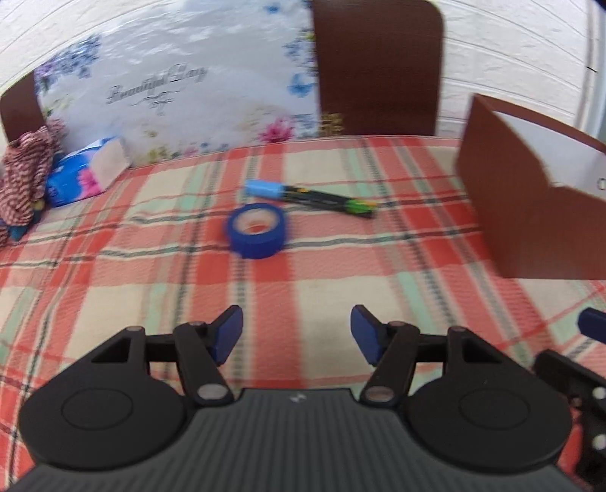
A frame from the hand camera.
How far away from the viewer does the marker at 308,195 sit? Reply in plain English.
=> Looks like 29 cm.
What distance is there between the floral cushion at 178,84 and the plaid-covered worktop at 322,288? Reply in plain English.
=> Somewhere around 36 cm.
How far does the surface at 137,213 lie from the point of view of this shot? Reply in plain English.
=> 30 cm or so.
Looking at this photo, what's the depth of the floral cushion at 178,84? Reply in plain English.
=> I'd estimate 35 cm.
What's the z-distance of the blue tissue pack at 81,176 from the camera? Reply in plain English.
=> Roughly 33 cm.
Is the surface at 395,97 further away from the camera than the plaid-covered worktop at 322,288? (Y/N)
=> Y
